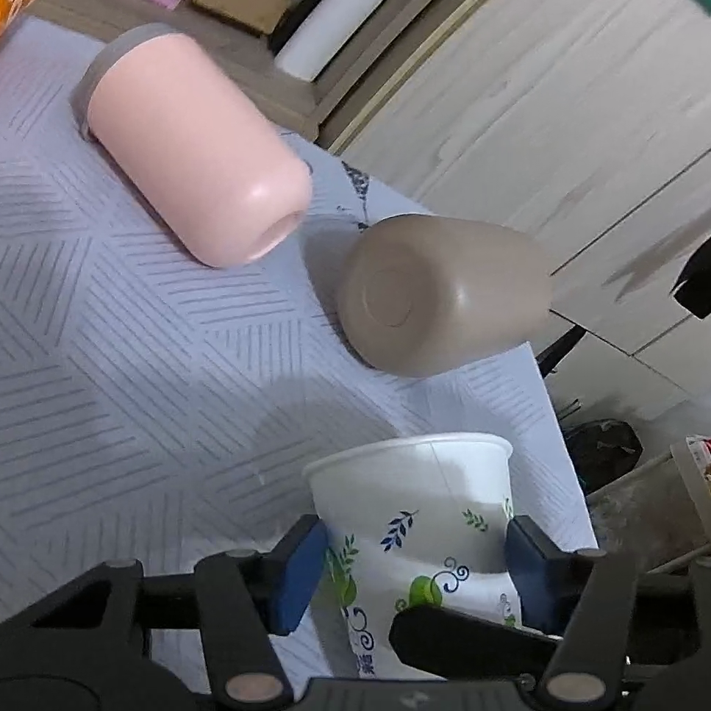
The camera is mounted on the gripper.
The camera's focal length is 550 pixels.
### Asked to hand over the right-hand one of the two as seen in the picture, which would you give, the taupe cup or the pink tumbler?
The taupe cup.

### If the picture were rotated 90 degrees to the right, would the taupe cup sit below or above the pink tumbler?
Below.

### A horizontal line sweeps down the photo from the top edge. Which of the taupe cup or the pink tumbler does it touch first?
The pink tumbler.

